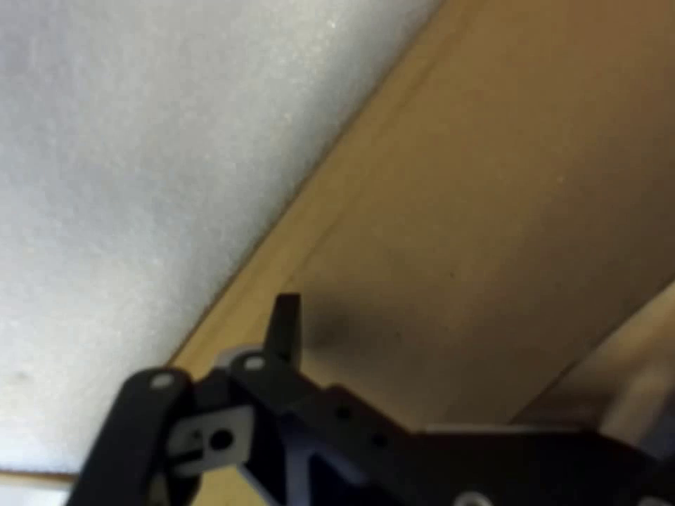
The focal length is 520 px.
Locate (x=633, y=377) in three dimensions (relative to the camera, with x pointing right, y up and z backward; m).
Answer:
(0.065, -0.027, -0.112)

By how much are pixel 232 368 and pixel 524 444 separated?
2.41 inches

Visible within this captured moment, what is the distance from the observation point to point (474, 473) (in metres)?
0.08

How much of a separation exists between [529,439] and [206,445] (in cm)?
6.7

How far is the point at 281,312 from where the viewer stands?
14.3 cm

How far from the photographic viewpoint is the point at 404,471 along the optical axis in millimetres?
76

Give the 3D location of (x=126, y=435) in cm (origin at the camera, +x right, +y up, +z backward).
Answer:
(-3.7, -3.2, -9.2)

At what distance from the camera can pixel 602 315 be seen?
0.12 m

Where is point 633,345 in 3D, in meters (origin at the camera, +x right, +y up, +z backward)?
(0.065, -0.020, -0.112)

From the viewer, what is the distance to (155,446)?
0.09 metres

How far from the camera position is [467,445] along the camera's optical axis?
0.301 feet

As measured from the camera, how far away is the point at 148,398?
102 mm

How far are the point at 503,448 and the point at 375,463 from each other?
2.7cm

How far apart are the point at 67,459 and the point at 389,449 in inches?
9.26

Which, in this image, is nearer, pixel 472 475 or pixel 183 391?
pixel 472 475

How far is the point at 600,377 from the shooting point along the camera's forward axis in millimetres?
115

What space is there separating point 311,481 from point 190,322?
0.469ft

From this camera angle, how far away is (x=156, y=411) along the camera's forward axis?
3.84 inches

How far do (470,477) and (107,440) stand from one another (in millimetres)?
62
